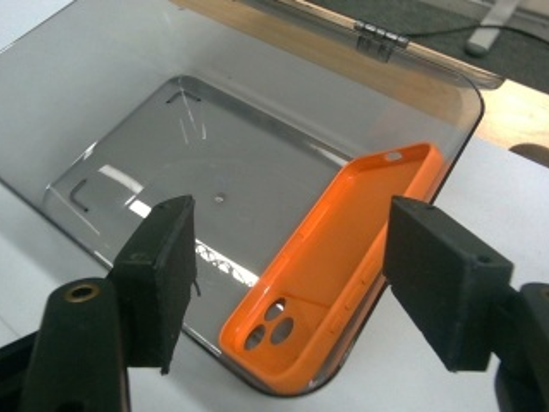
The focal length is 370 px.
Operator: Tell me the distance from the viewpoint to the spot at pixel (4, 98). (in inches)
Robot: around 8.2 inches
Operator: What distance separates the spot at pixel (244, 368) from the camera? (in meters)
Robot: around 0.203 meters
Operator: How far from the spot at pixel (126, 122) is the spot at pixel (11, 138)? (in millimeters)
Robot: around 87 millimeters
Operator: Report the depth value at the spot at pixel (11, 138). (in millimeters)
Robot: around 226 millimeters
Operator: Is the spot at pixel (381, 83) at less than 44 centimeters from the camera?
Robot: yes
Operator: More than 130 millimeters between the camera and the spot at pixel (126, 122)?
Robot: yes
